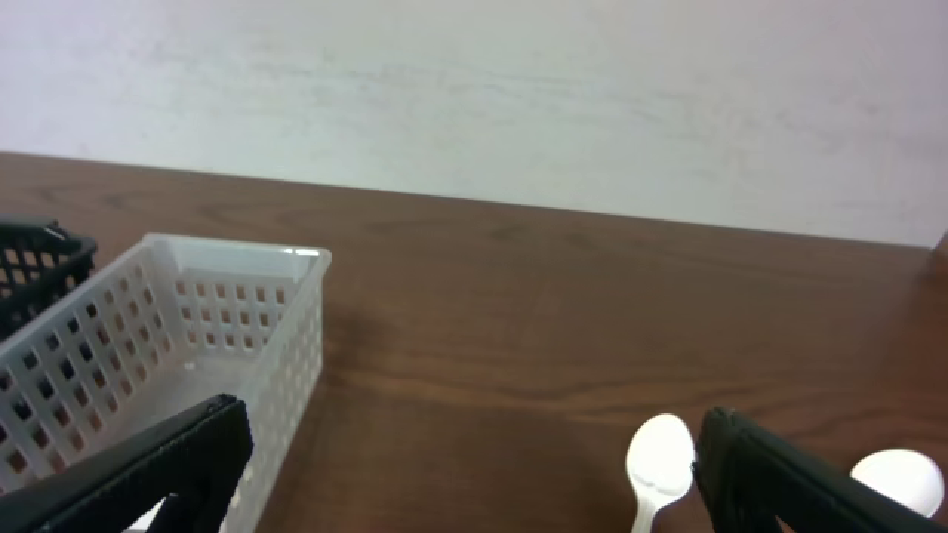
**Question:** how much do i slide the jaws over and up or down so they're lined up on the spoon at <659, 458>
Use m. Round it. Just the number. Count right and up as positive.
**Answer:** [0.11, -0.15]

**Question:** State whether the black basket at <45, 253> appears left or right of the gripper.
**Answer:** left

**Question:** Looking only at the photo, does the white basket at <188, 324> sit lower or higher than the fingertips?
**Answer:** higher

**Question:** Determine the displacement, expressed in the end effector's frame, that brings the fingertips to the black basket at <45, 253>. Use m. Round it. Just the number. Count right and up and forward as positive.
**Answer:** [-0.27, -0.05, 0.20]

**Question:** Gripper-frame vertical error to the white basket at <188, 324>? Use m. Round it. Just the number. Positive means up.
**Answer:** -0.10

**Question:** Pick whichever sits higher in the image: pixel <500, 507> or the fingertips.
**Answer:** the fingertips

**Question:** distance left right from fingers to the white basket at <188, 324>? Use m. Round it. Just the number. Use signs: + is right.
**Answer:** -0.20

